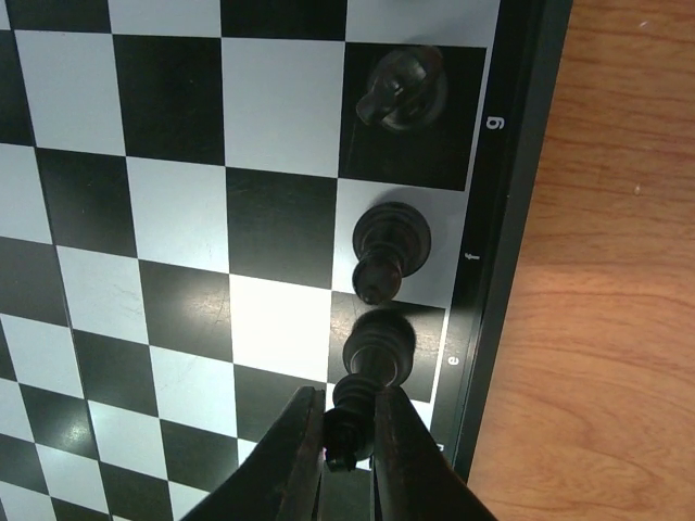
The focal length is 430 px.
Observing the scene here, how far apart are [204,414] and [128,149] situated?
0.091 meters

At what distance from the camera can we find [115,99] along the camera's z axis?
0.116 m

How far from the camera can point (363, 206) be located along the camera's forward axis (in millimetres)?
109

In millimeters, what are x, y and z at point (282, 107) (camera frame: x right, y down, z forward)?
(-16, -38, 106)

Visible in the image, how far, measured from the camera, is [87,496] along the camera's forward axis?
18.4 centimetres

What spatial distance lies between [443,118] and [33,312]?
15.5 centimetres

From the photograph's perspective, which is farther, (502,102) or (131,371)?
(131,371)

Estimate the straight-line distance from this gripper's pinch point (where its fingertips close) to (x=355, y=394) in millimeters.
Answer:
4

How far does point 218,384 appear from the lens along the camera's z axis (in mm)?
142

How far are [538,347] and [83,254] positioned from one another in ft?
0.482

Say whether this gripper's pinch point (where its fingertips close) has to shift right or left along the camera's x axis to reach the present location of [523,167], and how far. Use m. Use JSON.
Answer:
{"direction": "right", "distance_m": 0.039}

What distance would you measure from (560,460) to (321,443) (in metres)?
0.101

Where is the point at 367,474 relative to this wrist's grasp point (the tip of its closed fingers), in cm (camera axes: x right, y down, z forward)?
(0.5, 3.8, 4.5)

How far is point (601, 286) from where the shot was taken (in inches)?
4.65

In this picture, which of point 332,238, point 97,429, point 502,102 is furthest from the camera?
point 97,429

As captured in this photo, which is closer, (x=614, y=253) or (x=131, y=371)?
(x=614, y=253)

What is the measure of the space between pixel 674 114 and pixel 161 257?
0.143m

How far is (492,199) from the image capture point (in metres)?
0.101

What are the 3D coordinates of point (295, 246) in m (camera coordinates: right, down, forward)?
(-0.014, -0.004, 0.118)

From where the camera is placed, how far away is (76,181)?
0.128m

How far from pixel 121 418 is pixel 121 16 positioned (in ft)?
0.448

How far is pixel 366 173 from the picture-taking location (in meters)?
0.106

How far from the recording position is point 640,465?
0.134 m

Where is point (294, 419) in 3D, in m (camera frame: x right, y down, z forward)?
(-0.009, 0.027, 0.071)

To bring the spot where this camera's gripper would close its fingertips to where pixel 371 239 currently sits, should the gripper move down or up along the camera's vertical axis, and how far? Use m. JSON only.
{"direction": "up", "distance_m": 0.039}

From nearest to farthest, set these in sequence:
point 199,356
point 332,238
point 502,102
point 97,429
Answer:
point 502,102, point 332,238, point 199,356, point 97,429

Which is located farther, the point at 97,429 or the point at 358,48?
the point at 97,429
